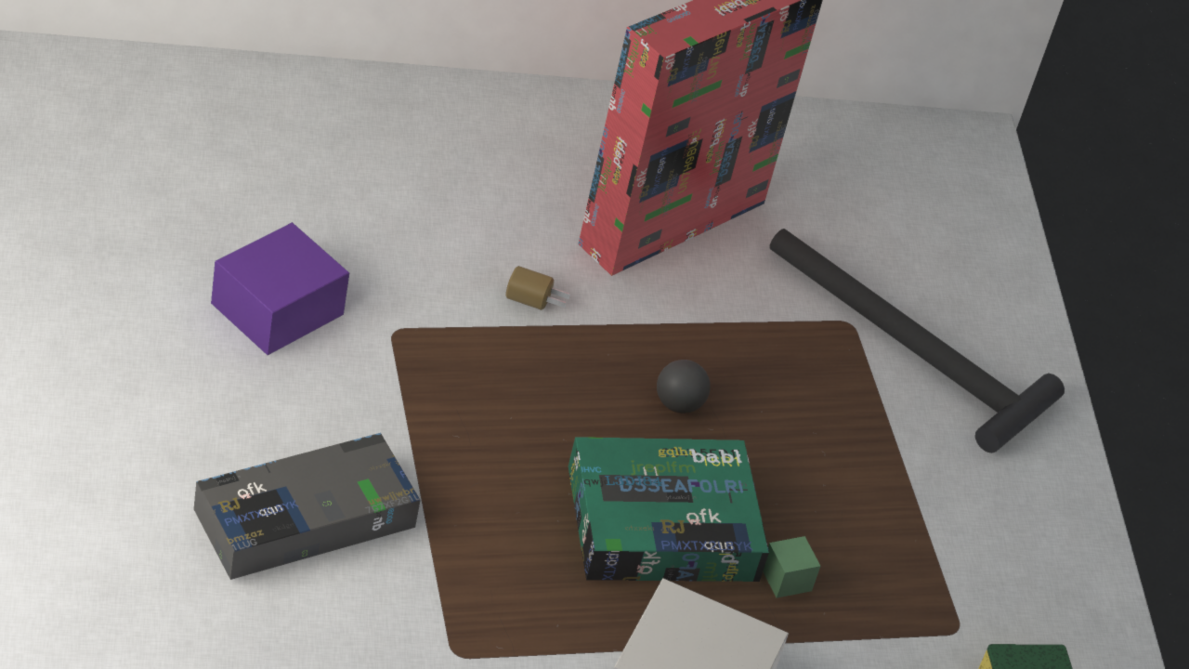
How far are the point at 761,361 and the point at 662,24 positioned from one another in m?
0.337

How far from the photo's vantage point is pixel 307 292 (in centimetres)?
241.8

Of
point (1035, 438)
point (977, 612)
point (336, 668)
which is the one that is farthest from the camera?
point (1035, 438)

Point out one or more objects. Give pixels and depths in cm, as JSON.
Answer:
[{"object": "cube", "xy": [790, 567], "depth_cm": 231.2}]

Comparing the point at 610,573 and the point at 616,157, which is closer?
the point at 610,573

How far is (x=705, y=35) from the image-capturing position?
2.425 meters

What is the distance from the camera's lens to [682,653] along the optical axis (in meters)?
2.202

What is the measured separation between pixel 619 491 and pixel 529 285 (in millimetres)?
271

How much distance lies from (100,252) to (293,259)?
18.9cm

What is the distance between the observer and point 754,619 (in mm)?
2241

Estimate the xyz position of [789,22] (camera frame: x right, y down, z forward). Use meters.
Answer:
(0.180, -0.289, 2.497)

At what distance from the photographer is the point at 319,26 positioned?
2.711m

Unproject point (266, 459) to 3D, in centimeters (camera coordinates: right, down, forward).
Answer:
(-28.6, 10.9, 234.4)

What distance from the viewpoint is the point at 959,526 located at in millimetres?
2427

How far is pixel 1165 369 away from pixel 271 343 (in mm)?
1681

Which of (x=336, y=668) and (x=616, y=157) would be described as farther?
(x=616, y=157)

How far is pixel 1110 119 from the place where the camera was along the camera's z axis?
4.088 meters

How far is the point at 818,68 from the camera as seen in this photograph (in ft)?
9.182
